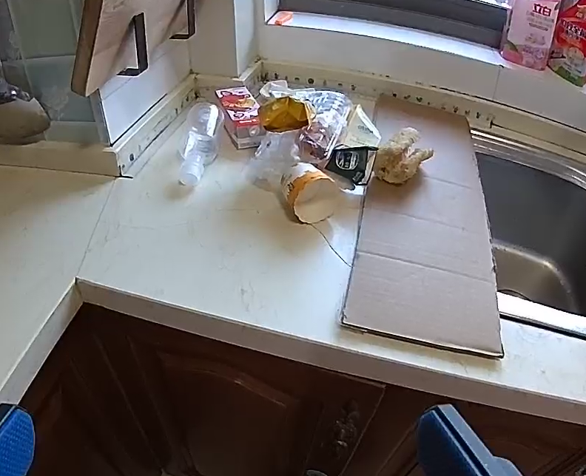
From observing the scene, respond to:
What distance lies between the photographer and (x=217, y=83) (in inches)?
29.81

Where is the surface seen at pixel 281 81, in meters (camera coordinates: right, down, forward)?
(-0.014, -0.273, 0.767)

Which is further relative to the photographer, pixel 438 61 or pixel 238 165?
pixel 438 61

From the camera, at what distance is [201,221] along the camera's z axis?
526mm

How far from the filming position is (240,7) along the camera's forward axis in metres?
0.69

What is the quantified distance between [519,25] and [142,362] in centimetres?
83.9

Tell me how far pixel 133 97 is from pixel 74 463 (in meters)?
0.53

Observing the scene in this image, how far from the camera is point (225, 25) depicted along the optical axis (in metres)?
0.69

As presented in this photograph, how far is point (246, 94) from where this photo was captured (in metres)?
0.71

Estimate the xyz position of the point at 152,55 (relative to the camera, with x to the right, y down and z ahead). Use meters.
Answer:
(-0.200, -0.276, 0.619)

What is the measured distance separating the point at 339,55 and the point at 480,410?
0.63 m

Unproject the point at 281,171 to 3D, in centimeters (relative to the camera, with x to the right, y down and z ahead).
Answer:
(-1.3, -8.1, 55.7)

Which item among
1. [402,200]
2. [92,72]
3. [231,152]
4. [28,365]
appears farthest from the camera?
[231,152]

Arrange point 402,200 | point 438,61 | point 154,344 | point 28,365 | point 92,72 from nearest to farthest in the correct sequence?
1. point 28,365
2. point 92,72
3. point 154,344
4. point 402,200
5. point 438,61

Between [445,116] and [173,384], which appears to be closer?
[173,384]

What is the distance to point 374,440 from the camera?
534 millimetres

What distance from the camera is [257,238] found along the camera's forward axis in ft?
1.67

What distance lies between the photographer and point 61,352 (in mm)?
459

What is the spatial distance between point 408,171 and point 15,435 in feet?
1.76

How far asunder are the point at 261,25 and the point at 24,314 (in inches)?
25.24

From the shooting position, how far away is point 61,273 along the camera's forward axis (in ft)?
1.49

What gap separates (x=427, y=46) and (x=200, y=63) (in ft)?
1.32

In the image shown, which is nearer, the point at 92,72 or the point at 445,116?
the point at 92,72
